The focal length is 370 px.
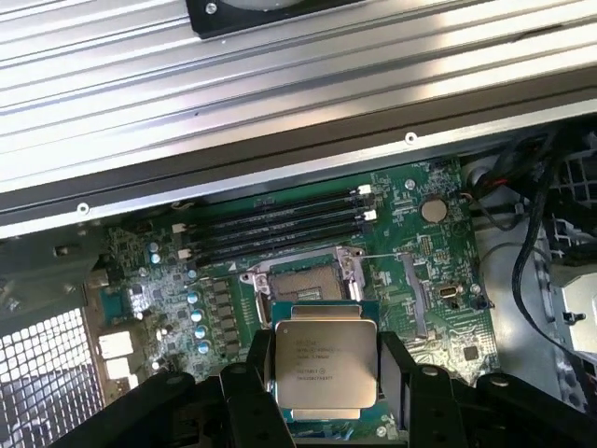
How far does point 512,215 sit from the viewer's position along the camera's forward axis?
0.314 metres

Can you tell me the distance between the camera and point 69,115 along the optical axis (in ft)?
1.072

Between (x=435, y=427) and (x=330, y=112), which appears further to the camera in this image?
(x=330, y=112)

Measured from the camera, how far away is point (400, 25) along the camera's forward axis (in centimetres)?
31.9

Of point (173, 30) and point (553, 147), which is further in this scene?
point (173, 30)

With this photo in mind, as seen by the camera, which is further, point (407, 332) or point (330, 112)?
point (330, 112)

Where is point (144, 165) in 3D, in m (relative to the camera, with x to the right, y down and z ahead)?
(-0.063, -0.026, 0.149)

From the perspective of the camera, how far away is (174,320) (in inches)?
12.00

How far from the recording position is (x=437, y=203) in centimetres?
29.5

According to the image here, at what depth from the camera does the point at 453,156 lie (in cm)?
30.2

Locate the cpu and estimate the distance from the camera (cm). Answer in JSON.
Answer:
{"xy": [324, 367], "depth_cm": 13.7}

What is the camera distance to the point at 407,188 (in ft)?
0.984

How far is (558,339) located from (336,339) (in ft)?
0.890

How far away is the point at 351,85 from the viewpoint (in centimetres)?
32.2

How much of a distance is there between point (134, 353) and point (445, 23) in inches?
14.94

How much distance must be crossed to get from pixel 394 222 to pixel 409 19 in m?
0.181

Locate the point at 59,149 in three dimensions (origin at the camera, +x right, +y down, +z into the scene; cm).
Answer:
(-21.4, -7.0, 32.6)

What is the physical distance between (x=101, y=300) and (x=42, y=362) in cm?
7.4
